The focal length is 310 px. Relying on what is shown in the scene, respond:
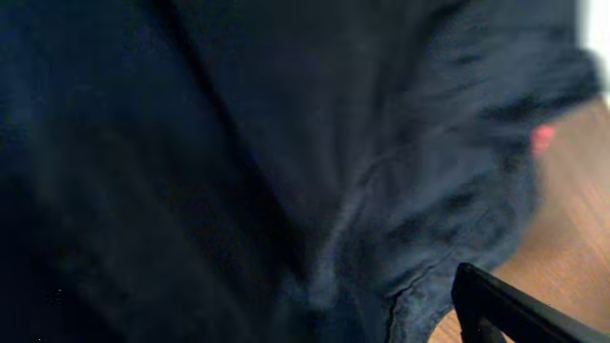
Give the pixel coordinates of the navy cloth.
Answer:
(285, 143)

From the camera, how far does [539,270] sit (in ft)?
1.652

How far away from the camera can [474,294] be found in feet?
0.275

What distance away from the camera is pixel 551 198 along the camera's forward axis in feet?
1.514

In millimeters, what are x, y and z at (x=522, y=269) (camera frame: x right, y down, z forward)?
(345, 155, 488)

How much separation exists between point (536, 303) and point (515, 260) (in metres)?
0.501

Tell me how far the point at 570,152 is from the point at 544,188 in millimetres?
63

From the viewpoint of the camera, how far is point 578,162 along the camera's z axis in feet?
1.503

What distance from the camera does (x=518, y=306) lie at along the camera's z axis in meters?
0.068

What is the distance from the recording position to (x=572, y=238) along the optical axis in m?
0.510

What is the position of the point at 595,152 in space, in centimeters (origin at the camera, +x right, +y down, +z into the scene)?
(43.9, -2.9, 46.6)

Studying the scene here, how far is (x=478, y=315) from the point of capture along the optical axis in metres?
0.083

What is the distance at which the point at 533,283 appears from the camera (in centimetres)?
50.9
